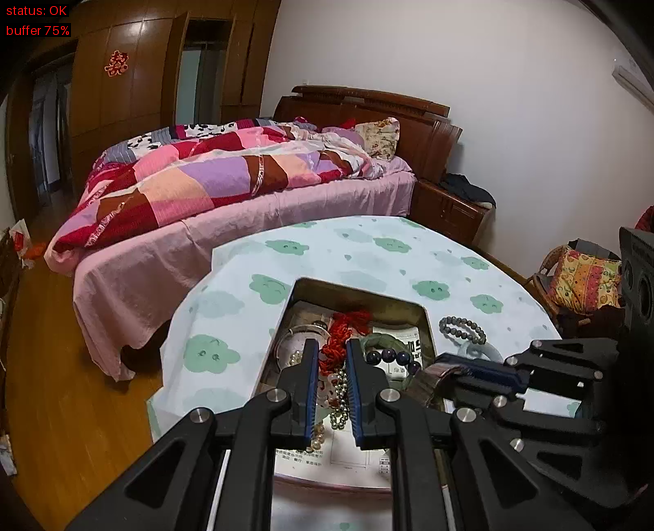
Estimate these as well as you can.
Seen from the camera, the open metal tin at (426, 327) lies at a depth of 24.9 cm.
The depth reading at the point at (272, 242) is 38.4 cm.
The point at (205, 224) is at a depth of 71.7 cm.
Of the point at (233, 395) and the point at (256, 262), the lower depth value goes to the point at (233, 395).
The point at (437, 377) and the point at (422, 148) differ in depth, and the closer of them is the point at (437, 377).
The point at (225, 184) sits 77.6 cm from the camera.
